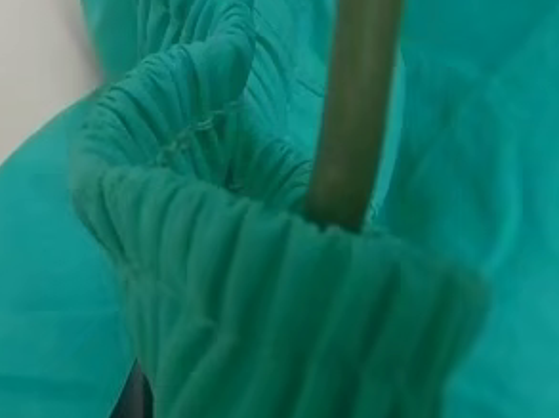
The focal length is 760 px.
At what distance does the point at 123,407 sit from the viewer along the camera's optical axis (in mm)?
69

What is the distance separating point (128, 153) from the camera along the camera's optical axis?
0.071 m

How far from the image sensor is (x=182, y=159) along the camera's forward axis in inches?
2.98

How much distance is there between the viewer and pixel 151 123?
74mm

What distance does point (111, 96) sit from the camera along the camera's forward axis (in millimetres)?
74

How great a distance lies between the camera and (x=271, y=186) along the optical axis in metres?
0.076

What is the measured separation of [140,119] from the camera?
2.90 inches

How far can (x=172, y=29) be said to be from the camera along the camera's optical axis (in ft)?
0.324

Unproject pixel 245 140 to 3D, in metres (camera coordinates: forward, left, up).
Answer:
(0.079, 0.004, 0.007)

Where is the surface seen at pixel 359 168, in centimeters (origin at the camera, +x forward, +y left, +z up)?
(6.1, -0.6, 0.3)

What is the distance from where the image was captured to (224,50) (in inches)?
3.28
